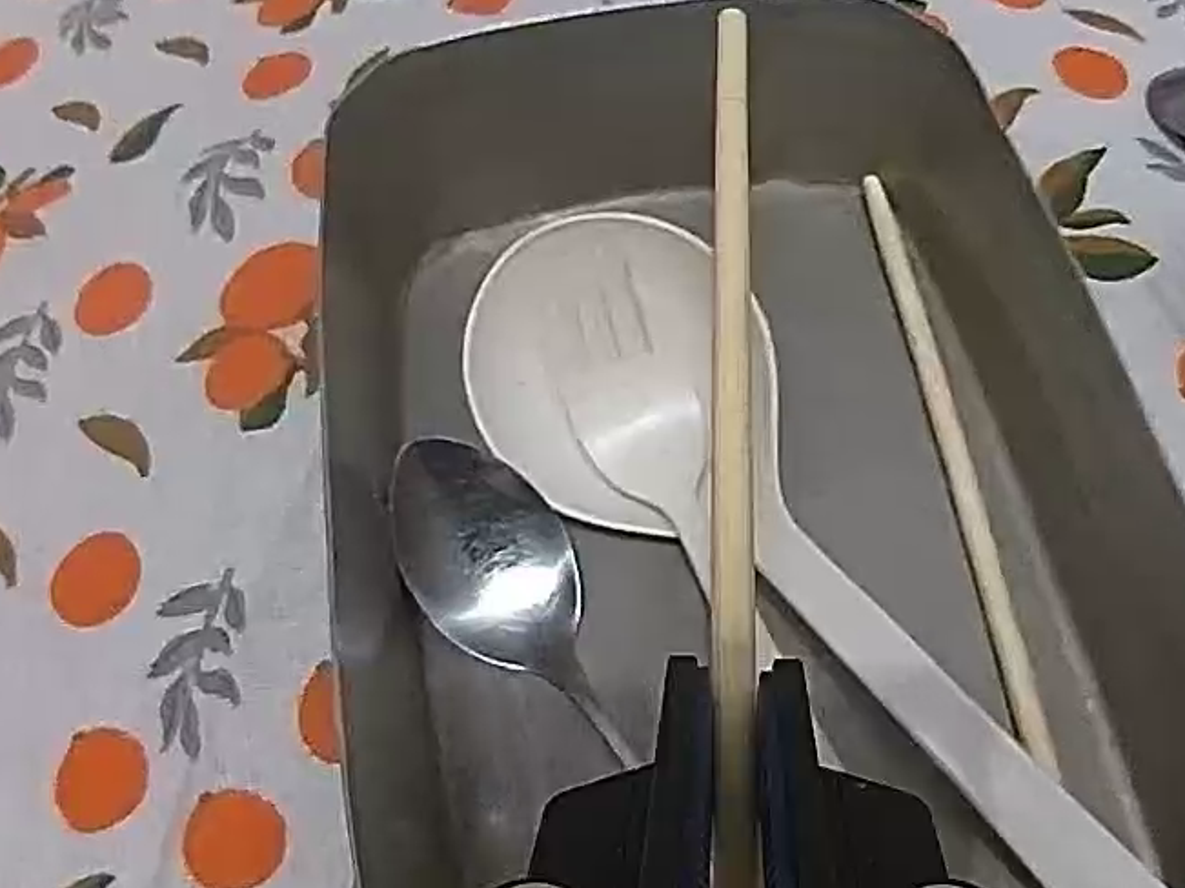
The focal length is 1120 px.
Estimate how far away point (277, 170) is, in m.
0.262
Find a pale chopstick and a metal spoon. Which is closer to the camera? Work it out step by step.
Pale chopstick: pixel (883, 224), depth ≈ 24.6 cm
Metal spoon: pixel (479, 544), depth ≈ 18.7 cm
Comparison: 18.7 < 24.6
Answer: metal spoon
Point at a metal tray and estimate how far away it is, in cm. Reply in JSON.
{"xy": [488, 133], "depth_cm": 22.4}
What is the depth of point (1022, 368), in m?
0.206
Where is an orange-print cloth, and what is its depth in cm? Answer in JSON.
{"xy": [13, 734], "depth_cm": 18.1}
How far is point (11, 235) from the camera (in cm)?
24.9
